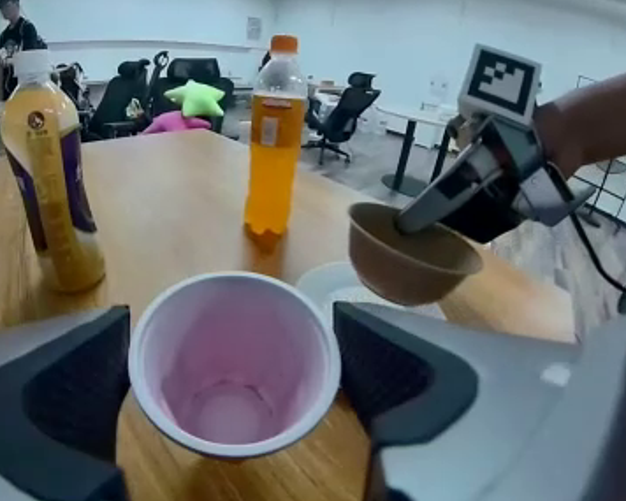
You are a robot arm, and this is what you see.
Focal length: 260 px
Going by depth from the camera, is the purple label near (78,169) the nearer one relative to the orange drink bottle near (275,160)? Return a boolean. True
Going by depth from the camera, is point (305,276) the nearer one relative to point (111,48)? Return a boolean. True
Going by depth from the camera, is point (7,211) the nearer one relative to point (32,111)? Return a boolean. False
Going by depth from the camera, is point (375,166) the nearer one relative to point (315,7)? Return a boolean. True
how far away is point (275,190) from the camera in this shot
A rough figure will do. 32 centimeters.
